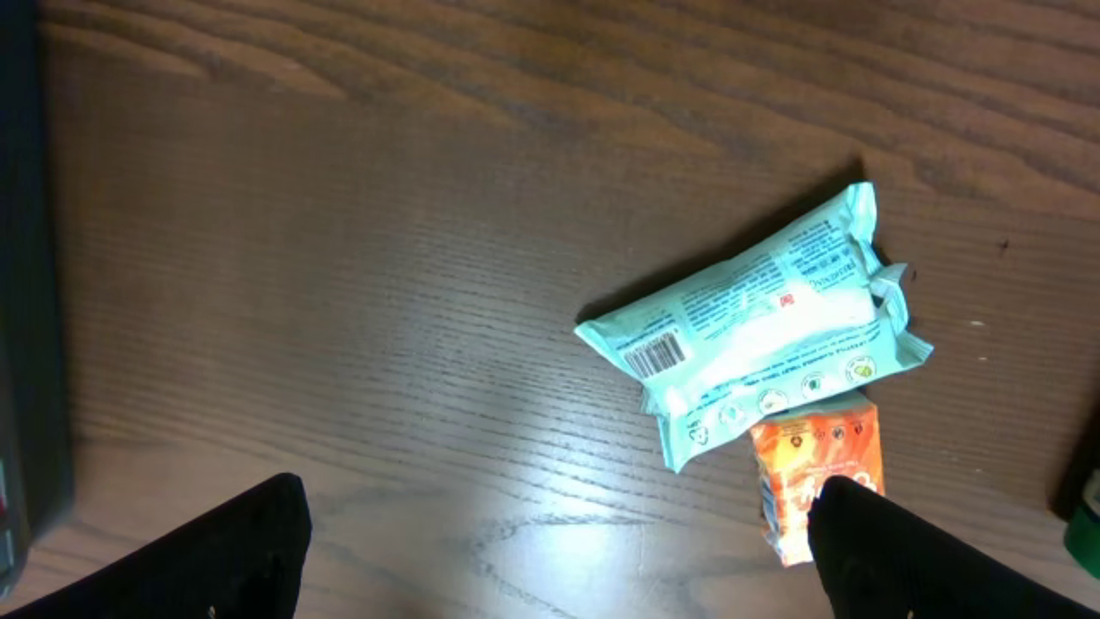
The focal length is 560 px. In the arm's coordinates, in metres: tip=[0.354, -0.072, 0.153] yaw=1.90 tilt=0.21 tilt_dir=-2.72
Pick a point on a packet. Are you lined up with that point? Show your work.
Packet: pixel (774, 332)
Spot straight below the gripper: (559, 294)
Error right in the picture ≈ 0.089 m
Error up in the picture ≈ -0.009 m
Picture right, in the arm's axes = (cos(yaw), sin(yaw)) = (cos(1.90), sin(1.90)) = (-0.323, 0.946)
Picture up, in the arm's axes = (-sin(yaw), cos(yaw)) = (-0.946, -0.323)
Move = error right × picture right + error up × picture up = 0.089 × (-0.323, 0.946) + (-0.009) × (-0.946, -0.323) = (-0.020, 0.087) m
Target = tip + move = (0.354, -0.072) + (-0.020, 0.087) = (0.334, 0.015) m
Distance to move = √((-0.020)² + 0.087²) = 0.089 m
Lined up (within 0.02 m)? 0.089 ≥ 0.02, so no
